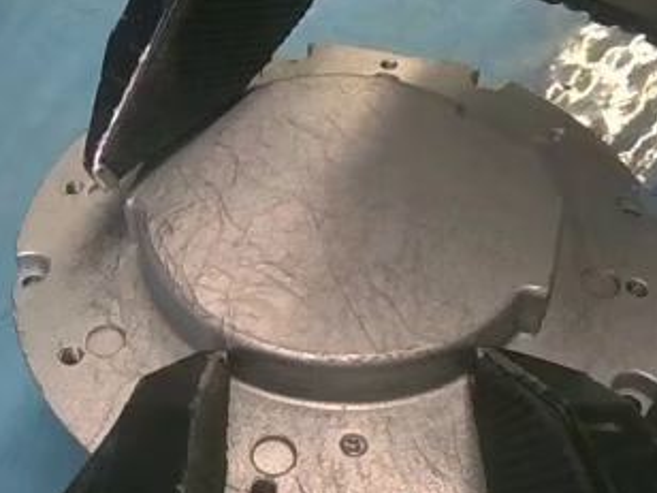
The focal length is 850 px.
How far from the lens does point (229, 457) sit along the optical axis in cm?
10.4

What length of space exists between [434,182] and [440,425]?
39 millimetres

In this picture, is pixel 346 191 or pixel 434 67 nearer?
pixel 346 191

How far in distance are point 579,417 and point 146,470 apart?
44 millimetres

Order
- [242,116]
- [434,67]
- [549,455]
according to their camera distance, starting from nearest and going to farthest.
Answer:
[549,455] < [242,116] < [434,67]

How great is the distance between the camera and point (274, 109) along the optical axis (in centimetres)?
13.7

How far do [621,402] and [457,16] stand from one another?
153mm

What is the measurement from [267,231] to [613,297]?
0.164 ft

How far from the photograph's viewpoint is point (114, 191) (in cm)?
13.6

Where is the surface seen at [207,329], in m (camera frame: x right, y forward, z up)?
(-0.016, 0.111, -0.011)

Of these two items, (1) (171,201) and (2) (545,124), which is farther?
(2) (545,124)

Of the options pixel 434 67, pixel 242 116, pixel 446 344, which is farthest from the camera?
pixel 434 67

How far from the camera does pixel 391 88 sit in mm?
143

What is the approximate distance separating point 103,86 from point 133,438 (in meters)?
0.046

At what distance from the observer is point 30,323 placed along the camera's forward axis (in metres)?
0.121

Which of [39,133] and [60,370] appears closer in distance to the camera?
[60,370]

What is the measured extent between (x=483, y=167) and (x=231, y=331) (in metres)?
0.048

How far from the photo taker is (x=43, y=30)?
0.745 ft

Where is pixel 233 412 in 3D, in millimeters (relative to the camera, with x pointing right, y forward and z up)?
(-12, 108, -22)

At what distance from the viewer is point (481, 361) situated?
10.8cm

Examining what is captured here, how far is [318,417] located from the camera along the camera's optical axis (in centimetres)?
10.8

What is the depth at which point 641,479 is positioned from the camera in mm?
79

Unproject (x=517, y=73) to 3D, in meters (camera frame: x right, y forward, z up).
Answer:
(0.045, 0.209, 0.041)
